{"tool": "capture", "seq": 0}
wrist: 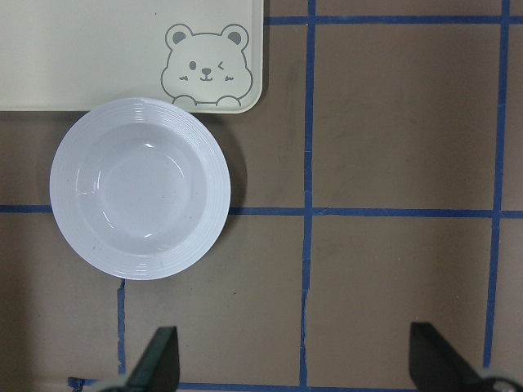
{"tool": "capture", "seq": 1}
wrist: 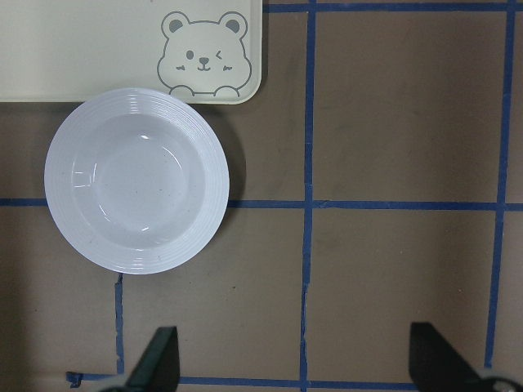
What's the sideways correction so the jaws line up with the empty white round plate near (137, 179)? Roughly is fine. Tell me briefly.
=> Close to 172 millimetres left.
